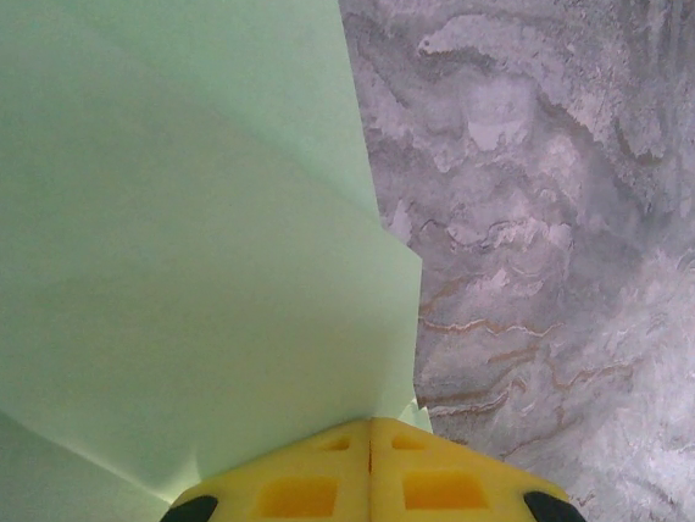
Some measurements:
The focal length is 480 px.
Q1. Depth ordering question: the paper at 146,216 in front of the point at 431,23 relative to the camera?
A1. yes

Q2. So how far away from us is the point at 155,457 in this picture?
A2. In this image, the depth of the point at 155,457 is roughly 67 mm.

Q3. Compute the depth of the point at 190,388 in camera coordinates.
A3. The depth of the point at 190,388 is 67 mm.

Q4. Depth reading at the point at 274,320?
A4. The camera depth at the point at 274,320 is 74 mm.

